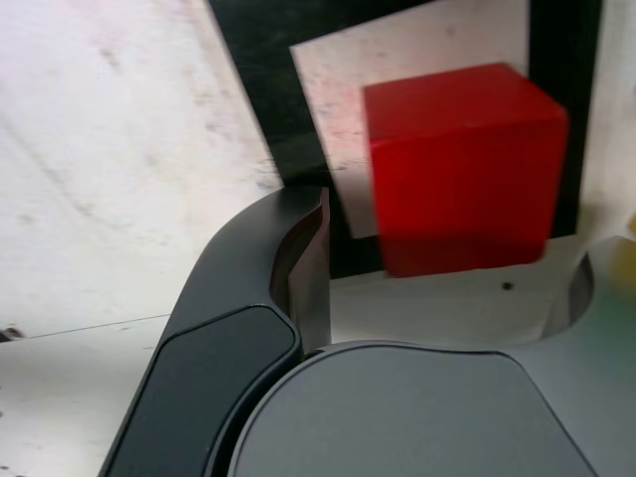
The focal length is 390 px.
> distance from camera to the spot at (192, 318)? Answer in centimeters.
7.7
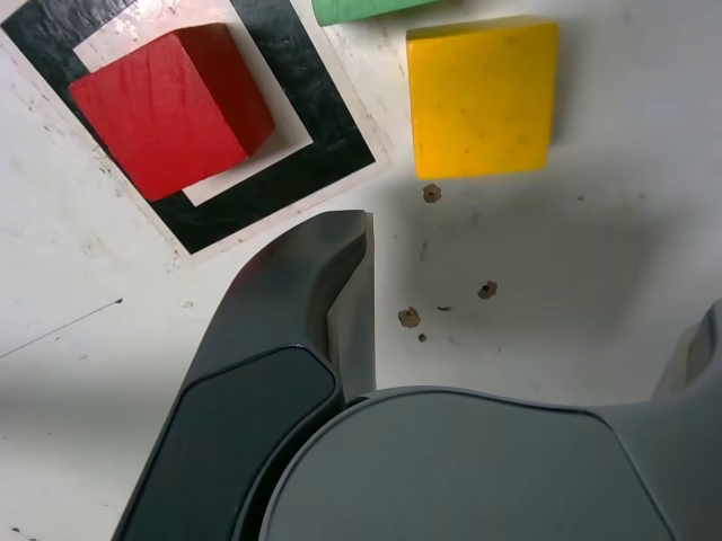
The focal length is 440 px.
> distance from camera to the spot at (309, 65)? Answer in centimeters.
16.1
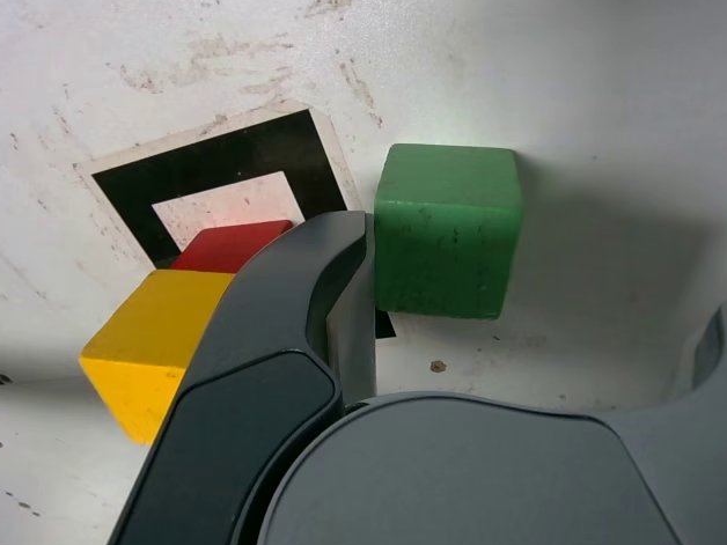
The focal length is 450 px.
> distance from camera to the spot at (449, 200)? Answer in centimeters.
12.0
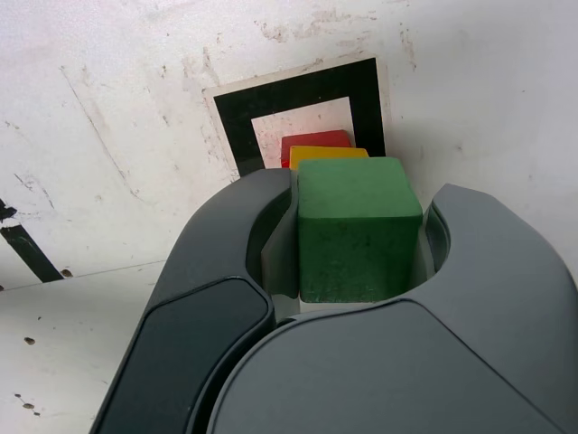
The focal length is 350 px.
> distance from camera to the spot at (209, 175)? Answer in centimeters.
24.4
